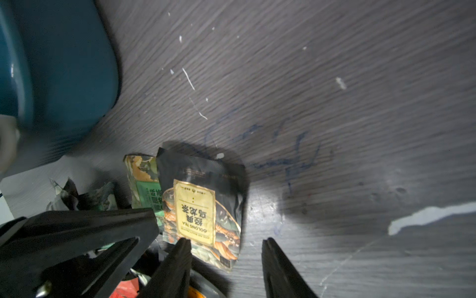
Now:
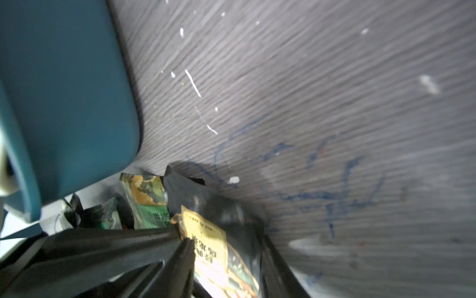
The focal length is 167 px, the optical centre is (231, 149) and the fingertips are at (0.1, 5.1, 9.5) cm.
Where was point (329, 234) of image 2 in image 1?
[288, 191]
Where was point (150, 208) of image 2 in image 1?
[148, 185]
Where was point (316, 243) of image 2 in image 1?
[280, 199]
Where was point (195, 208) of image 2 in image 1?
[188, 178]
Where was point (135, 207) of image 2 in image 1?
[135, 185]
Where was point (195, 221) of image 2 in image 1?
[187, 189]
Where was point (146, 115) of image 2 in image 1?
[146, 105]
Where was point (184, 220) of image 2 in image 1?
[175, 192]
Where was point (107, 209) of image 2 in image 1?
[103, 193]
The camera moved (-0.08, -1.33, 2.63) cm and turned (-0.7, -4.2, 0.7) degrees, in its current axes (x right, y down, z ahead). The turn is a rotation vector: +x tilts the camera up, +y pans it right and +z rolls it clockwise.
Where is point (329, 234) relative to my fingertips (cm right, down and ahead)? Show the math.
Match in image 1: (288, 191)
Lens distortion: small
With the camera's turn undone = (288, 191) rotated by (0.7, 4.2, -0.7) degrees = (302, 189)
Disparity in y = 189 - 234 = -45 px
Pixels from centre = 189 - 149 = 40 px
Depth = (focal length * move down - pixels from centre * move ahead) / disparity = (167 * (-1.33) - 40 * 2.63) / (-45) = (-222.11 - 105.2) / (-45) = -327.31 / (-45) = 7.3 cm
Right of the camera ≈ 4.3 cm
Down from the camera ≈ 3.5 cm
From the fingertips = (right, down, depth) - fingertips = (4.3, 3.5, 7.3) - (0.1, 5.1, 9.5) = (4.2, -1.6, -2.2) cm
If I closed now, would that point be between the fingertips? no
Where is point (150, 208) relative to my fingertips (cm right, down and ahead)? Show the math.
Match in image 1: (148, 185)
Lens distortion: small
With the camera's turn undone = (148, 185) rotated by (0.7, 4.2, -0.7) degrees = (163, 183)
Disparity in y = 183 - 208 = -25 px
Pixels from centre = 183 - 149 = 34 px
Depth = (focal length * move down - pixels from centre * move ahead) / disparity = (167 * (-1.33) - 34 * 2.63) / (-25) = (-222.11 - 89.42) / (-25) = -311.53 / (-25) = 12.5 cm
Right of the camera ≈ -6.0 cm
Down from the camera ≈ 4.1 cm
From the fingertips = (right, down, depth) - fingertips = (-6.0, 4.1, 12.5) - (0.1, 5.1, 9.5) = (-6.1, -1.0, 3.0) cm
If I closed now, would that point be between the fingertips? no
